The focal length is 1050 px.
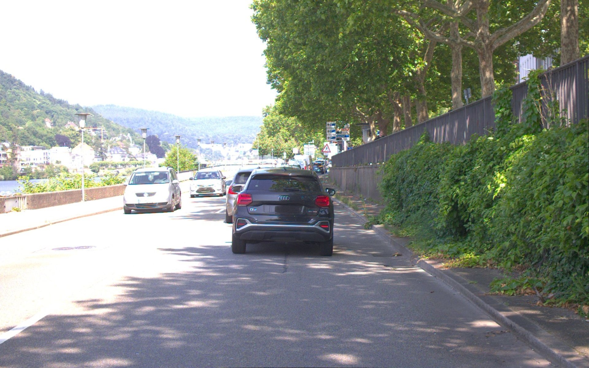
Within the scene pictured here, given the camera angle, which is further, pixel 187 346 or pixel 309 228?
pixel 309 228

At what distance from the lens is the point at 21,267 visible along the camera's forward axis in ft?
55.0

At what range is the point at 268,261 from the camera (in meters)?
17.4

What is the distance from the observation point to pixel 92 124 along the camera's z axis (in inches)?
1973

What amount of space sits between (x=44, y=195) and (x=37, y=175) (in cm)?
706

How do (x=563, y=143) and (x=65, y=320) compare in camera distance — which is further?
(x=563, y=143)

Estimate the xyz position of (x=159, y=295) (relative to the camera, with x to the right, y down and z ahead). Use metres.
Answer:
(-1.60, 1.37, 12.65)

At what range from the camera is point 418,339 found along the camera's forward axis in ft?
31.4

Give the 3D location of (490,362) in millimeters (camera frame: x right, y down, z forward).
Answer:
(1600, 1461, 8506)

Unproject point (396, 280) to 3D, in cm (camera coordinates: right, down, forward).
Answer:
(144, 138, 1459)

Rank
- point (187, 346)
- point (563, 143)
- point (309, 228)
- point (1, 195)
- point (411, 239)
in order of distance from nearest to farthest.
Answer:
point (187, 346), point (563, 143), point (309, 228), point (411, 239), point (1, 195)

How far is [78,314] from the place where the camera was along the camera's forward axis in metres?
10.9

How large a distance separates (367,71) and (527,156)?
3457 centimetres

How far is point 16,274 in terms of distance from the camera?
15635mm

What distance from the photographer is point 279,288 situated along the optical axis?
43.6ft

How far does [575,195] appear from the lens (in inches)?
375

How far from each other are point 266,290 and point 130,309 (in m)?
2.13

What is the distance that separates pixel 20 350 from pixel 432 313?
445cm

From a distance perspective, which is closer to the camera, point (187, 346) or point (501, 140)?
point (187, 346)

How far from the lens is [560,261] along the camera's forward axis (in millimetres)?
10850

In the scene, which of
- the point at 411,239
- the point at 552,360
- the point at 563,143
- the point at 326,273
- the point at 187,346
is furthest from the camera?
the point at 411,239

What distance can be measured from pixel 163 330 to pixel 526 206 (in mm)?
4514

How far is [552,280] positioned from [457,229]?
5239 mm
